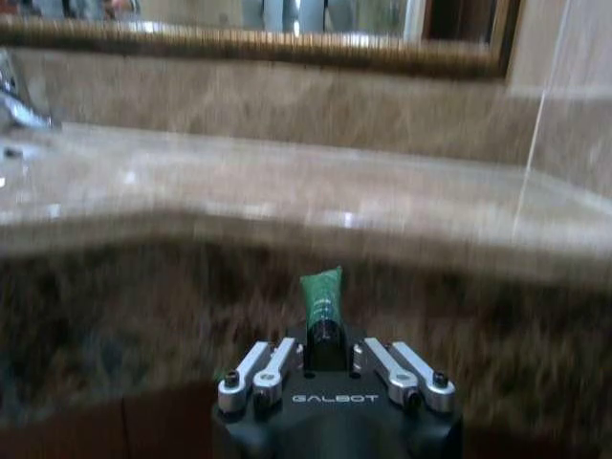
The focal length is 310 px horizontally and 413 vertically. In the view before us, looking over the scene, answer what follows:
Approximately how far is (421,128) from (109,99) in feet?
2.360

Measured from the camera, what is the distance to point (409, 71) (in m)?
0.643

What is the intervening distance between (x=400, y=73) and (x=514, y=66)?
0.228 meters

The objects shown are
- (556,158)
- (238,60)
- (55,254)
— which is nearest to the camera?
(55,254)

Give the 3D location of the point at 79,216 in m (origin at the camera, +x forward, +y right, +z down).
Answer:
(0.306, -0.226, -0.015)

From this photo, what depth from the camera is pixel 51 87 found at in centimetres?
74.3

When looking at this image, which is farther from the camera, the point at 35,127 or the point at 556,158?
the point at 35,127

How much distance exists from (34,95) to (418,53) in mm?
886

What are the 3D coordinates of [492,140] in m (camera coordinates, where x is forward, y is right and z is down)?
(0.655, 0.391, -0.153)

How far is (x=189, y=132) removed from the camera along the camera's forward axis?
2.386 ft

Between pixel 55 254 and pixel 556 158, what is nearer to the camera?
pixel 55 254

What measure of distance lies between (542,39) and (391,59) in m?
0.295

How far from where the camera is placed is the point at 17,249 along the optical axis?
294 mm

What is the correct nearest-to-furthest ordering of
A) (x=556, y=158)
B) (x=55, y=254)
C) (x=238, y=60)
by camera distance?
(x=55, y=254), (x=556, y=158), (x=238, y=60)

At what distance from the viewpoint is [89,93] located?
2.413ft

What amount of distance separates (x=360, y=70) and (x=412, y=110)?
127 millimetres

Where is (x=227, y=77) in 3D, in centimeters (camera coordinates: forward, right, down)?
(69.0, -18.1, -26.4)

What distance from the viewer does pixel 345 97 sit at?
67.0 centimetres

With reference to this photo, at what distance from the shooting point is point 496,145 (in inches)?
25.87

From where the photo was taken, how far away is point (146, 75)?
71.0 centimetres

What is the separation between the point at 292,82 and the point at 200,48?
8.22 inches

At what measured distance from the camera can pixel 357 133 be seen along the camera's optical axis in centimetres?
68.4

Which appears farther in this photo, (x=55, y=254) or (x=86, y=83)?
(x=86, y=83)
